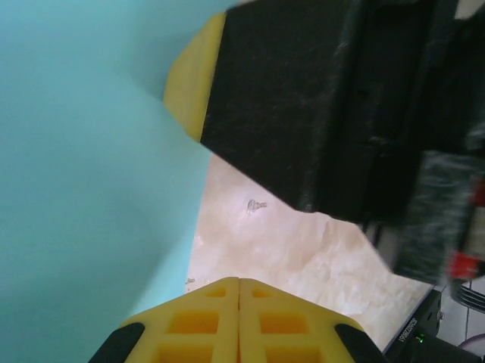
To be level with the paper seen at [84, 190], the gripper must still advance 2.0 cm.
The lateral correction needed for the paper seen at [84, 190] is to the left.
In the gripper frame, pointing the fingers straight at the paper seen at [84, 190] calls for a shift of 5.3 cm left and 2.6 cm up.
